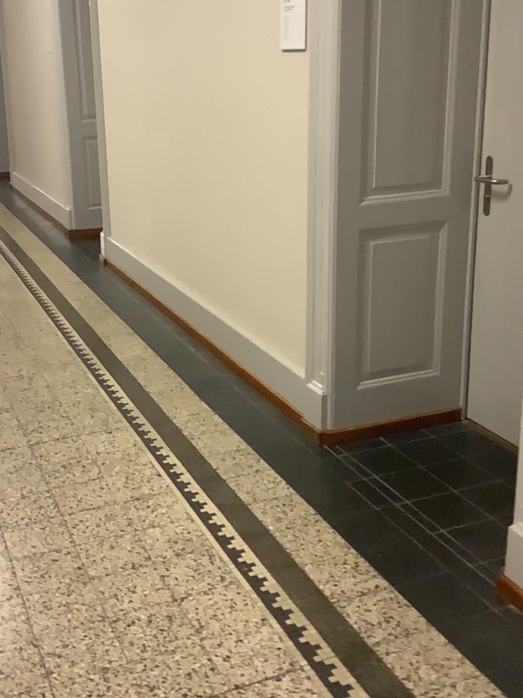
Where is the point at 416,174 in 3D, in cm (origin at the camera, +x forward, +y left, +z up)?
(335, -60, 67)

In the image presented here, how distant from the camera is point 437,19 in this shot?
3.17m

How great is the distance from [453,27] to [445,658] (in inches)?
85.8

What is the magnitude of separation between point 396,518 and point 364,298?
88 cm

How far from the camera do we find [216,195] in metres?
4.31

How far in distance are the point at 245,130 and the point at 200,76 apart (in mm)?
622

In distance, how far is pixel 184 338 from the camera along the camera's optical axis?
4767 millimetres

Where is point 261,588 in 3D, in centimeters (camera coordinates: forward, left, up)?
(258, 0, -69)

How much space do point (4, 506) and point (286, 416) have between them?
1260 millimetres

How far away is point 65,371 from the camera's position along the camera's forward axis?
4224 mm

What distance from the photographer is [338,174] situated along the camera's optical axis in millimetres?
3179

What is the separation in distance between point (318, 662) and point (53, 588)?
81cm

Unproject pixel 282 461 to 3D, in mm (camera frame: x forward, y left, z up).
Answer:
(3367, -77, -429)

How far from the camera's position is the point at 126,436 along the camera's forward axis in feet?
11.7

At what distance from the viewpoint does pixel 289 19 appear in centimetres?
333

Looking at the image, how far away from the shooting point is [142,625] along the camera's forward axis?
2423mm

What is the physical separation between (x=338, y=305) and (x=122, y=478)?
1.04m

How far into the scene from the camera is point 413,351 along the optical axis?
3601 mm
